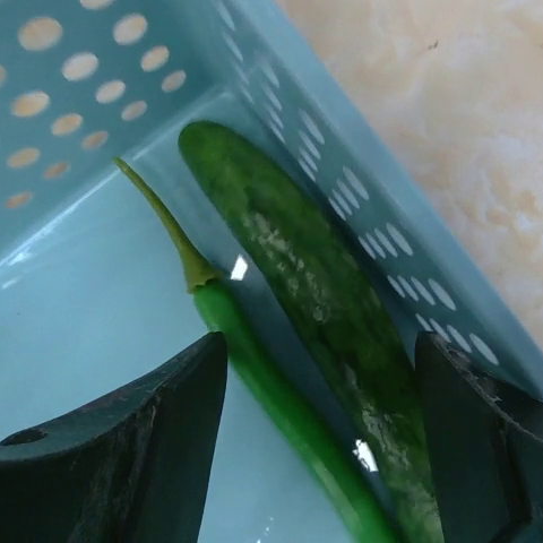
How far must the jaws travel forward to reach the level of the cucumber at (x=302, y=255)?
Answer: Roughly 1.6 centimeters.
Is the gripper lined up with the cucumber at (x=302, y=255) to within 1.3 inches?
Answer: Yes.
